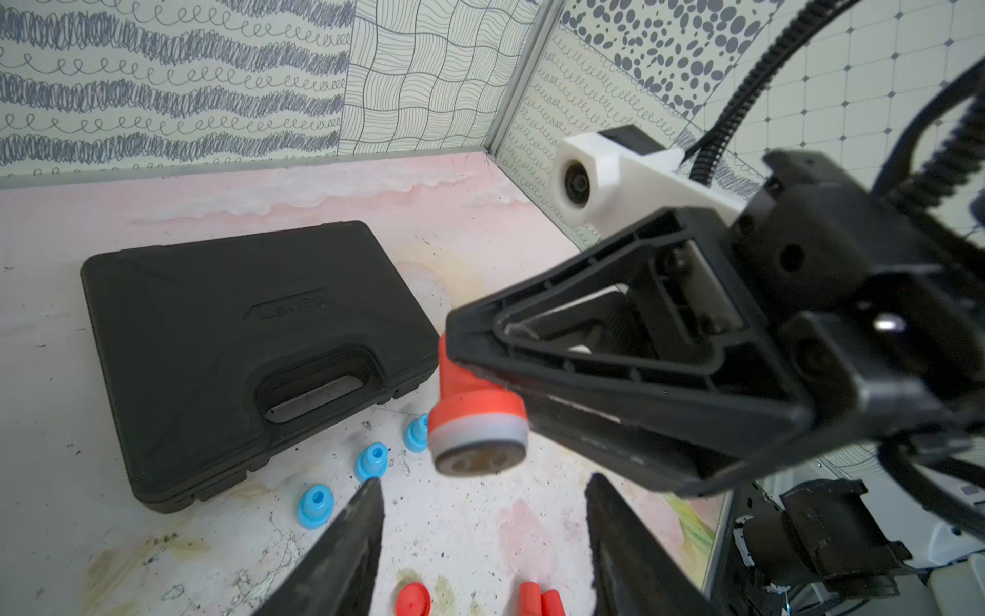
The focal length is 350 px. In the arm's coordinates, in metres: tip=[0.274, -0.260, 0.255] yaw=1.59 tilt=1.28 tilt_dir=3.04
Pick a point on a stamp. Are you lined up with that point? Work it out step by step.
Stamp: pixel (469, 393)
Going straight down, the gripper lands at: (486, 495)
Offset right in the picture ≈ -0.014 m
Offset up in the picture ≈ 0.014 m
Picture right, in the arm's axes = (cos(yaw), sin(yaw)) = (cos(1.59), sin(1.59)) = (-0.019, 1.000)
Picture up, in the arm's axes = (-sin(yaw), cos(yaw)) = (-1.000, -0.019)
Move = offset right × picture right + offset up × picture up = -0.014 × (-0.019, 1.000) + 0.014 × (-1.000, -0.019) = (-0.014, -0.014) m
New position = tip + move = (0.274, -0.260) + (-0.014, -0.014) = (0.260, -0.274) m
Distance to move = √((-0.014)² + (-0.014)²) = 0.01980 m
Lined up (within 0.02 m)? 0.01980 < 0.02, so yes
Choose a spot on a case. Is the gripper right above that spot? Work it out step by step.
Case: pixel (239, 342)
Going straight down, the gripper lands at: (486, 495)
Offset right in the picture ≈ -0.134 m
Offset up in the picture ≈ 0.135 m
Picture right, in the arm's axes = (cos(yaw), sin(yaw)) = (cos(1.59), sin(1.59)) = (-0.019, 1.000)
Picture up, in the arm's axes = (-sin(yaw), cos(yaw)) = (-1.000, -0.019)
Move = offset right × picture right + offset up × picture up = -0.134 × (-0.019, 1.000) + 0.135 × (-1.000, -0.019) = (-0.132, -0.137) m
New position = tip + move = (0.274, -0.260) + (-0.132, -0.137) = (0.142, -0.397) m
Distance to move = √((-0.132)² + (-0.137)²) = 0.190 m
Lined up (within 0.02 m)? 0.190 ≥ 0.02, so no
